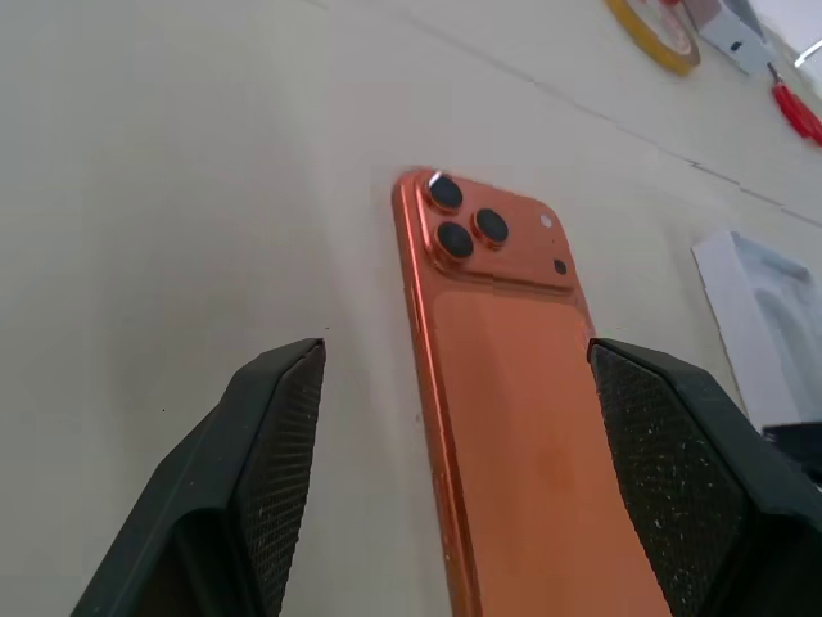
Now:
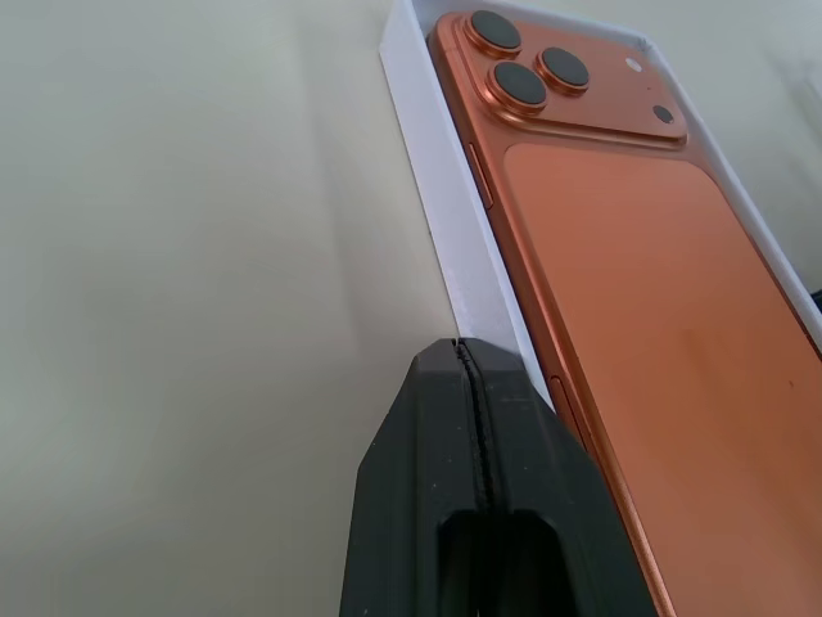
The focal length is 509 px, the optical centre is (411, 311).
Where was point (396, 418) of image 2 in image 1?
on the gripper
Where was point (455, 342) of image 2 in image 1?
on the gripper
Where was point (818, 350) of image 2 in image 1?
out of view
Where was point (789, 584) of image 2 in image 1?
out of view
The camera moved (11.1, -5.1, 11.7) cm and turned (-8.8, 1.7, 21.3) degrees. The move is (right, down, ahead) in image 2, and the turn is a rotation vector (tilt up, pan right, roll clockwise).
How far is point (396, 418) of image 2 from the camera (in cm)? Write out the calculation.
Match in image 1: it moves with the camera, so can't triangulate
Depth ~ 7.2 cm
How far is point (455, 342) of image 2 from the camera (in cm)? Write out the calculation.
Match in image 1: it moves with the camera, so can't triangulate
Depth ~ 9.7 cm
